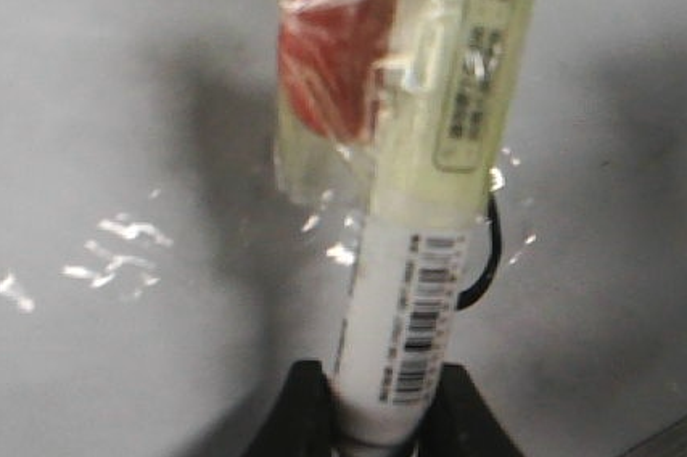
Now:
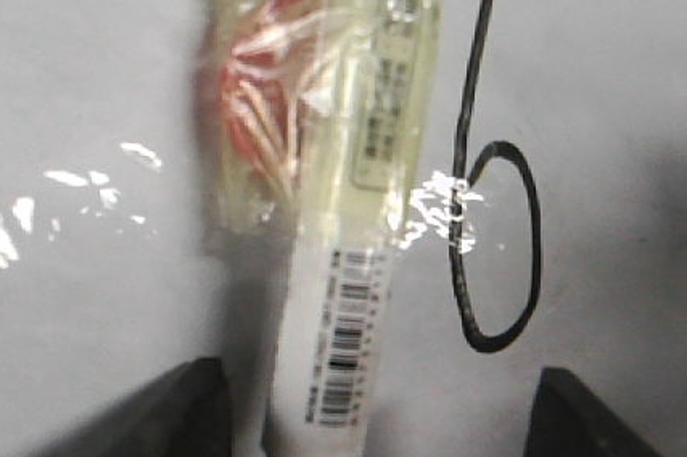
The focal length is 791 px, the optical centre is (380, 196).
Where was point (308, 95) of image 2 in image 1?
moved
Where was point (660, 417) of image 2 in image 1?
[663, 339]
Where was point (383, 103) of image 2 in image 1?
moved
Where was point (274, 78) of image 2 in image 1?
moved
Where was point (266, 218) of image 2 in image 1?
moved
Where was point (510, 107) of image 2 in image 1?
hidden
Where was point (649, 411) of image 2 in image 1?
[649, 334]
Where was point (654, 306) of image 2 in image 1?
[632, 227]
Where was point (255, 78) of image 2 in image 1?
moved
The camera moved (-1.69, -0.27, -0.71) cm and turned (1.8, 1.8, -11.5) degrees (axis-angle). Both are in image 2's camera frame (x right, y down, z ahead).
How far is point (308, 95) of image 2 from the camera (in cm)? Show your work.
In image 1: it moved, so can't triangulate
Estimated depth ~ 10.7 cm
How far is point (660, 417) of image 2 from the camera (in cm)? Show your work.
In image 1: (663, 339)
Lens distortion: small
Without the rotation = (663, 339) rotated by (-1.8, -1.8, 11.5) degrees = (601, 414)
Disparity in x = 601 - 660 = -59 px
Pixels from centre = 601 - 380 = 221 px
Depth = (focal length * move right - pixels from centre * move ahead) / disparity = (791 * (-1.69) - 221 * (-0.71)) / (-59) = (-1336.79 - (-156.91)) / (-59) = -1179.88 / (-59) = 20.0 cm
